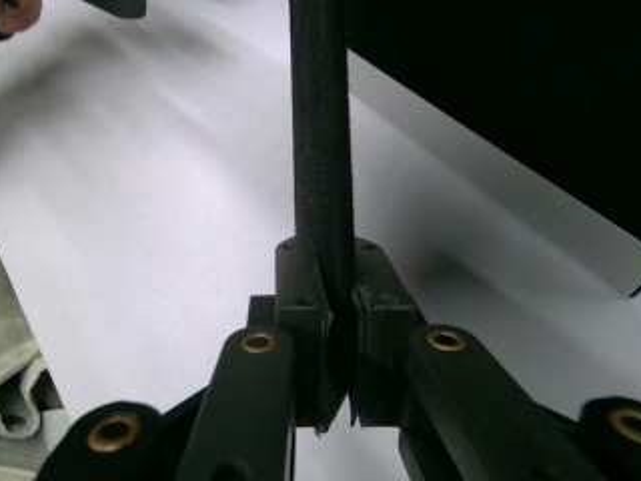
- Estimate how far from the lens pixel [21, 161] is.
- 26.5 centimeters
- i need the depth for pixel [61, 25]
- 30.8 centimeters
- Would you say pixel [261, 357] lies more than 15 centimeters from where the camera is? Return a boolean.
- false
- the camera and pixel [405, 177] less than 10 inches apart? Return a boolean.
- true
